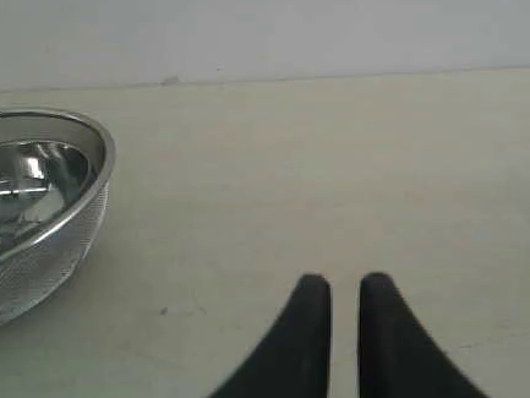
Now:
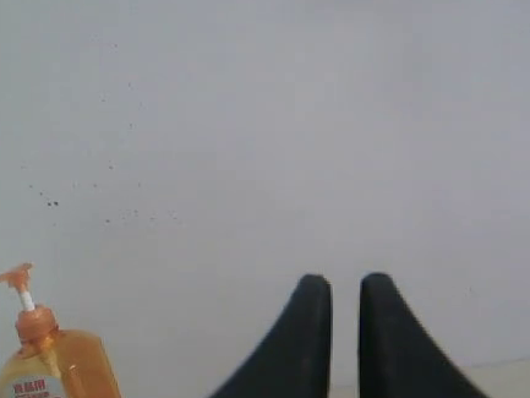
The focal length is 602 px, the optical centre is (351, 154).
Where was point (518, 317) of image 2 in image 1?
[388, 22]
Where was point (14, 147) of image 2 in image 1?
out of view
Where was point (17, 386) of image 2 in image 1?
out of view
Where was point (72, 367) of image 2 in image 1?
out of view
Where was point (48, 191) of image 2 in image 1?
out of view
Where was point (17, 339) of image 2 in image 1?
out of view
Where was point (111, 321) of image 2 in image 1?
out of view
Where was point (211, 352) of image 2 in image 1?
[17, 14]
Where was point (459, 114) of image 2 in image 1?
out of view
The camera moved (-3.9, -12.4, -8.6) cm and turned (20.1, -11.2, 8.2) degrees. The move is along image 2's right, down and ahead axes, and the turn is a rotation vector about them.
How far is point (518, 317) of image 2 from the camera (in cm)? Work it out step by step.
Same point in image 1: (388, 22)
Lens distortion: small
Without the rotation = (388, 22) rotated by (-20.1, 11.2, -8.2) degrees = (504, 222)
Shift in y = 222 - 317 = -95 px
Pixels from centre = 222 - 154 = 68 px
Depth = (focal length × move down - pixels from centre × move ahead) / shift = (602 × (-12.4) - 68 × (-8.6)) / (-95) = (-7464.8 - (-584.8)) / (-95) = -6880 / (-95) = 72.4 cm
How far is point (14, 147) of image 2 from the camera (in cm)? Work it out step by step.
Same point in image 1: out of view, so can't triangulate
Depth by eye ≈ 76.8 cm
